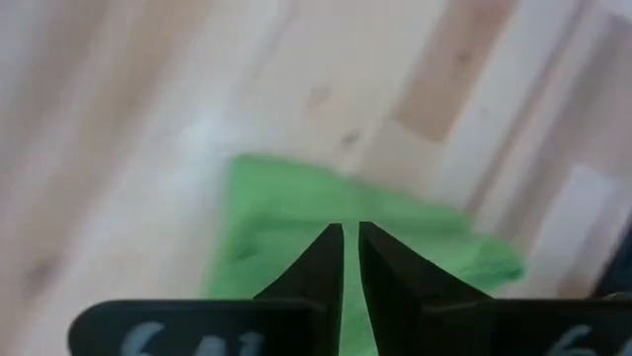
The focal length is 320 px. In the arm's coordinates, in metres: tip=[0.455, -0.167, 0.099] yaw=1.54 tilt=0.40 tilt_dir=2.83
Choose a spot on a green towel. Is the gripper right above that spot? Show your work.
Green towel: at (288, 197)
Going straight down, the gripper lands at: (318, 218)
Error right in the image ≈ -0.019 m
Error up in the image ≈ 0.013 m
Image right, in the arm's axes = (cos(yaw), sin(yaw)) = (cos(1.54), sin(1.54)) = (0.031, 1.000)
Image up, in the arm's axes = (-sin(yaw), cos(yaw)) = (-1.000, 0.031)
Move = error right × image right + error up × image up = -0.019 × (0.031, 1.000) + 0.013 × (-1.000, 0.031) = (-0.014, -0.019) m
Target = tip + move = (0.455, -0.167) + (-0.014, -0.019) = (0.441, -0.186) m
Length of the move = √((-0.014)² + (-0.019)²) = 0.024 m
Lined up (within 0.02 m)? 0.024 ≥ 0.02, so no
